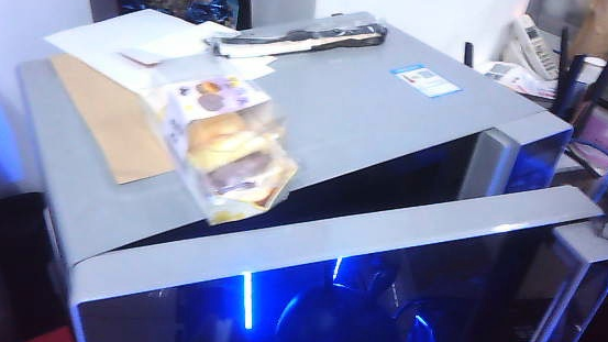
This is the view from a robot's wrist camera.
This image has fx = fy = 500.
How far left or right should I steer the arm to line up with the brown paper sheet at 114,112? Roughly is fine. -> left 0.13 m
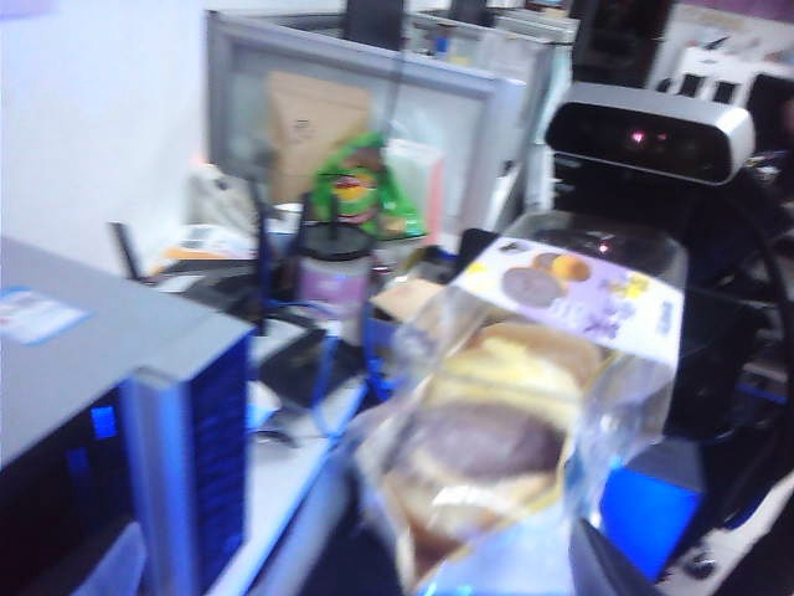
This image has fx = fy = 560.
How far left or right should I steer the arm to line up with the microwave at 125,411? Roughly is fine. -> left 0.17 m
